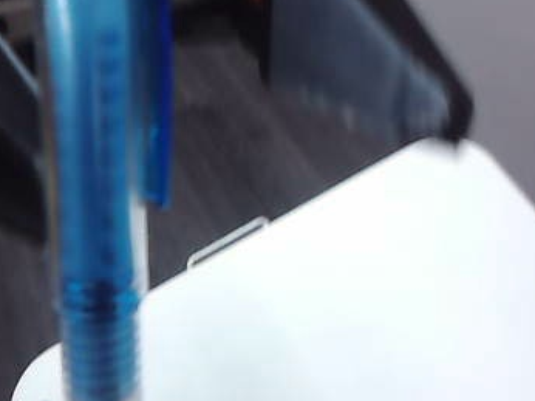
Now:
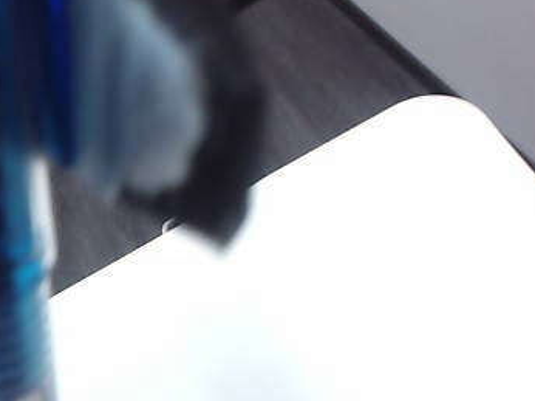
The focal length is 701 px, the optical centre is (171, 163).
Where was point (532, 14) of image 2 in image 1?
[531, 63]
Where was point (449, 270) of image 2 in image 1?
[466, 305]
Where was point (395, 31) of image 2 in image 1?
hidden
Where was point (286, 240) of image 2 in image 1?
[311, 276]
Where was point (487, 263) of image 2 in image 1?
[502, 299]
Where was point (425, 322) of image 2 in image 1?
[446, 354]
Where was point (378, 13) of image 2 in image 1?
hidden
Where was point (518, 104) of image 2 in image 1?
[519, 148]
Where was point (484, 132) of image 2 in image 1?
[495, 176]
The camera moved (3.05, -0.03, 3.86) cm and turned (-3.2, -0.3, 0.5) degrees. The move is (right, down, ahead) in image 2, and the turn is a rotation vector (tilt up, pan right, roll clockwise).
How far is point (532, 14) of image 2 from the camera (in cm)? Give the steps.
Same point in image 1: (531, 63)
Lens distortion: small
With the camera's turn undone = (531, 63) rotated by (3.2, 0.3, -0.5) degrees = (538, 19)
Parallax in x = 538 - 532 = 6 px, too small to triangulate
Depth: about 108.1 cm
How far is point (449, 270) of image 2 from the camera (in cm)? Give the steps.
Same point in image 1: (466, 305)
Lens distortion: small
With the camera's turn undone = (466, 305) rotated by (3.2, 0.3, -0.5) degrees = (469, 262)
Parallax in x = 469 - 449 = 20 px
Pixels from centre = 469 - 171 = 298 px
Depth = (focal length * move right - pixels from centre * move ahead) / parallax = (701 * 3.05 - 298 * 3.86) / 20 = (2138.05 - 1150.28) / 20 = 987.77 / 20 = 49.4 cm
